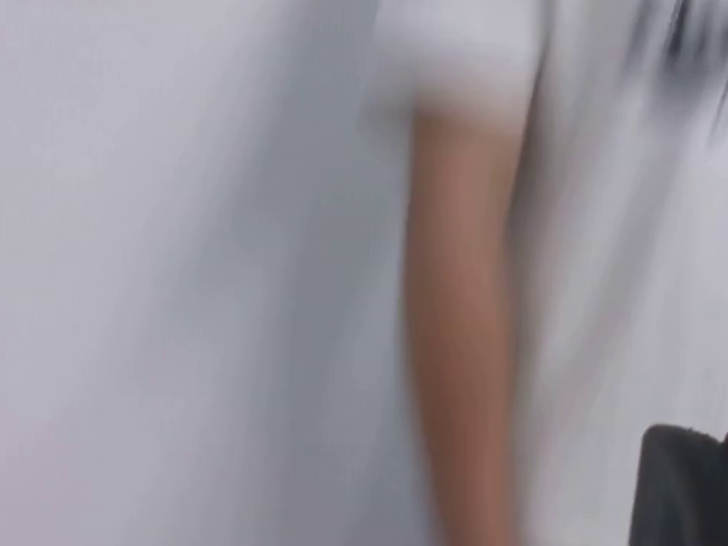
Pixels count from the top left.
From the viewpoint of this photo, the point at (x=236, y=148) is 558 millimetres away.
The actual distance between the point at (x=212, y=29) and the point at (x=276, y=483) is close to 292 millimetres.
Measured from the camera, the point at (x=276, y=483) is 600 millimetres away.
